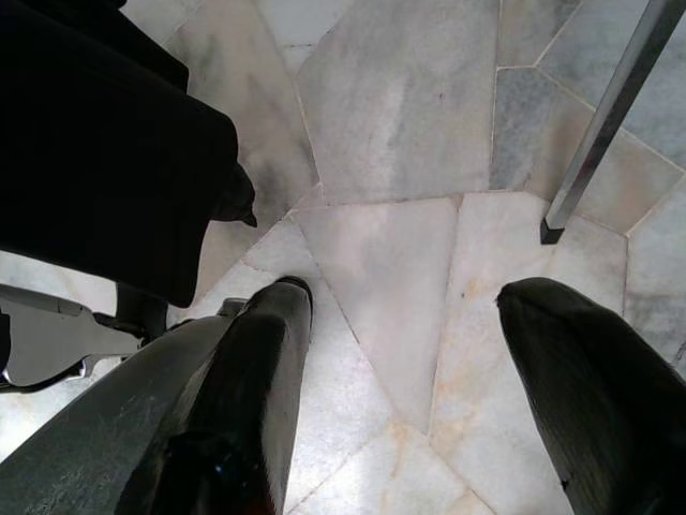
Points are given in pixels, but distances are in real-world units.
Please estimate how far point (286, 209) lies from point (233, 340).
=> About 0.569 meters.
At what distance from the camera does point (233, 340) appear?
=> About 0.068 meters.
distance camera point (286, 209)
=> About 0.628 meters.
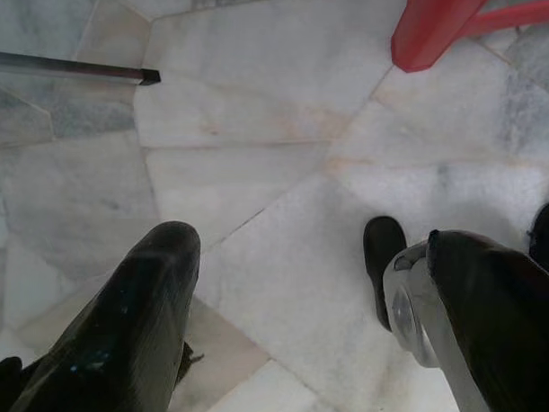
Please estimate how far point (544, 35) lies from point (385, 13).
=> About 0.256 meters.
At what distance from the camera does point (203, 204) appear?
=> About 0.669 meters.
distance camera point (385, 13)
=> About 0.605 meters.
